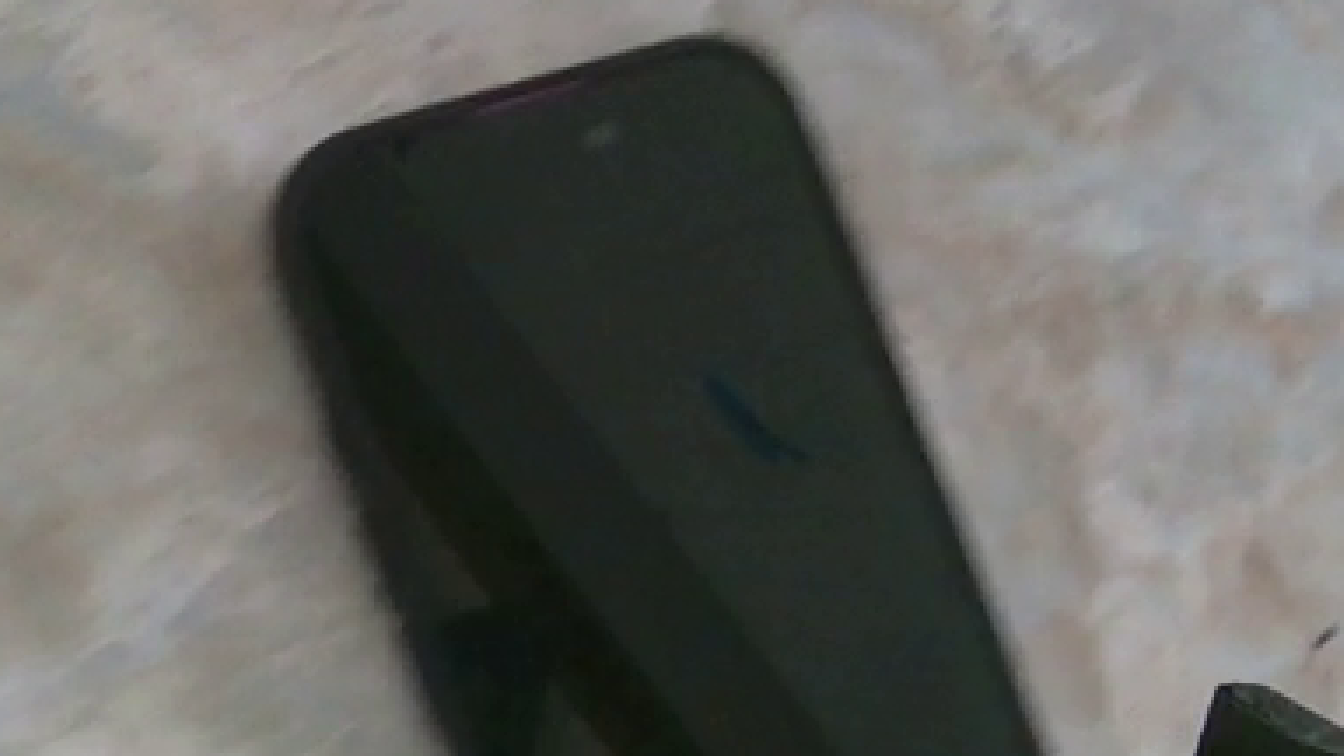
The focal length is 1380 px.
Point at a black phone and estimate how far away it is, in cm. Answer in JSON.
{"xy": [680, 586], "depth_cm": 16.8}
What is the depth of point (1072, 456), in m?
0.200
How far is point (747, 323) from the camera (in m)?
0.178
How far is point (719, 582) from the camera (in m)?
0.170
